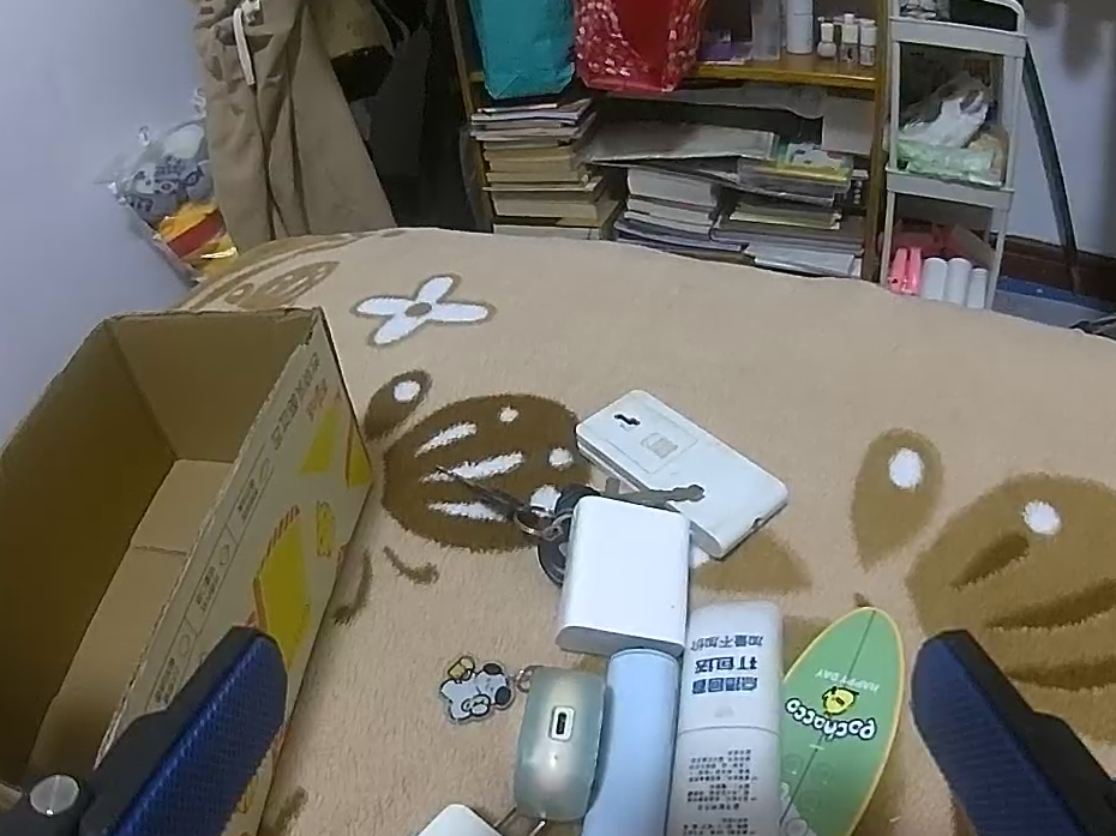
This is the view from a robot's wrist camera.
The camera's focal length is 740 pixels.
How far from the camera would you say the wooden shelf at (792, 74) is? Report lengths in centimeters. 96.1cm
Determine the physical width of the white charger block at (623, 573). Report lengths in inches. 2.0in
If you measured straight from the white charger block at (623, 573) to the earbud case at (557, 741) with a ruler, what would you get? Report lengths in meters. 0.085m
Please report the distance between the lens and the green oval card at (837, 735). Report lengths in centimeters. 25.5cm
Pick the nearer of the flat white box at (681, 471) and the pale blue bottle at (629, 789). the pale blue bottle
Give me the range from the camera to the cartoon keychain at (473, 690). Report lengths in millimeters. 290mm
